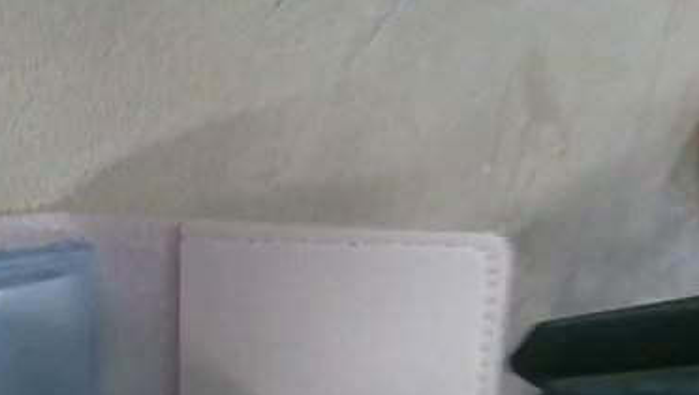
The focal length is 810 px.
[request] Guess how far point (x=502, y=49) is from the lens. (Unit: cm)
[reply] 22.9 centimetres
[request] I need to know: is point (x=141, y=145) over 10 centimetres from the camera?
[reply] yes
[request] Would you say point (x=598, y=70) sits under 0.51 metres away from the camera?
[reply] yes
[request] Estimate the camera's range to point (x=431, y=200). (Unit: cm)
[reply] 21.7 centimetres
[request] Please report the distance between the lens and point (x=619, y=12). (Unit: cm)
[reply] 26.3 centimetres
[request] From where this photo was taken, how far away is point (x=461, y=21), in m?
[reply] 0.217 metres
